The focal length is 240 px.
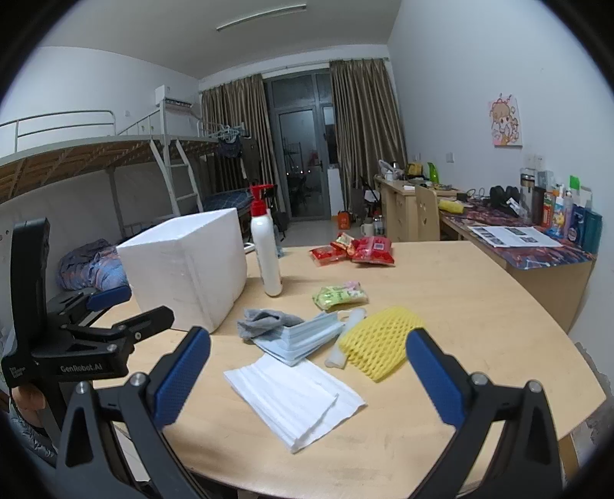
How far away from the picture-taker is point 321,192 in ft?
12.629

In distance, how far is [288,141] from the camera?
359.2cm

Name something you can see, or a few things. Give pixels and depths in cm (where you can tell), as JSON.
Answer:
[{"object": "yellow foam net", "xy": [378, 342]}, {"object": "crumpled grey sock", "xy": [267, 321], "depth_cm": 27.9}, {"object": "round wooden table", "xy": [461, 292], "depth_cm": 35.7}]

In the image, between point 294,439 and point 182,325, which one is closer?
point 294,439

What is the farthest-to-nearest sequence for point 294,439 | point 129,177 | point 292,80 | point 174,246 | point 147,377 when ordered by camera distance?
point 292,80 > point 129,177 > point 174,246 > point 294,439 > point 147,377

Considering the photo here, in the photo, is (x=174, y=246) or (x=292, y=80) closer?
(x=174, y=246)

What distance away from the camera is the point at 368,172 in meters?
3.405

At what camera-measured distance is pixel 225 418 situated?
19.7 centimetres

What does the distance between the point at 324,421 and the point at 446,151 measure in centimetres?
232.5

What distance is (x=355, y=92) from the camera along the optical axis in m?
2.933

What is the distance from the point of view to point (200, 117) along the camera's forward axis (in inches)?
131.60

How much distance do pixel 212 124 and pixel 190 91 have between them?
0.866m

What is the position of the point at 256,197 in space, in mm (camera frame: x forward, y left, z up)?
(387, 88, 109)

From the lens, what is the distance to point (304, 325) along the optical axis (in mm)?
273

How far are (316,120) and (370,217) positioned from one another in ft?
6.214

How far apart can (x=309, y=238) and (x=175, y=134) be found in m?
2.691

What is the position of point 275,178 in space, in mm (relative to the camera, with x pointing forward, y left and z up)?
(3686, 531, 1359)

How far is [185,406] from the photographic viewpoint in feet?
0.682
